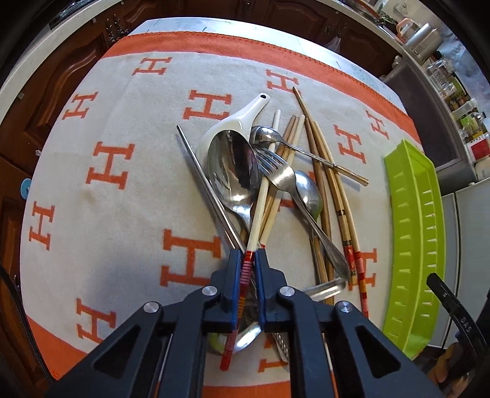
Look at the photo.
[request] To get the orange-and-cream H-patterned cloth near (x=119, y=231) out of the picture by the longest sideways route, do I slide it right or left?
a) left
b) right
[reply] b)
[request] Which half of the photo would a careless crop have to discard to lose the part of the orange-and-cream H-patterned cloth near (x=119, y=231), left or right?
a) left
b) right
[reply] a)
